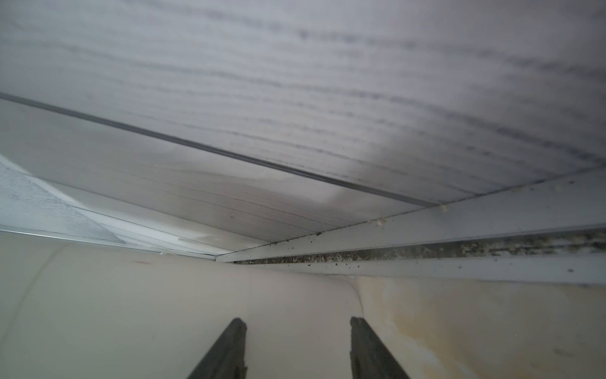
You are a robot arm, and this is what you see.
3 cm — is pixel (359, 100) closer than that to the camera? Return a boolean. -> false
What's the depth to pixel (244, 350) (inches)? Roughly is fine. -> Depth: 4 in.
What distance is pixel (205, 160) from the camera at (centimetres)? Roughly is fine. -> Depth: 8 cm.
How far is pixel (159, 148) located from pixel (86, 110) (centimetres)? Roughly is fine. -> ~2 cm
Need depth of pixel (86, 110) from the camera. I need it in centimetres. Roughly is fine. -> Maybe 6 cm.
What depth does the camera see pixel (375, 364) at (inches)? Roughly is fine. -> About 3 in from the camera.
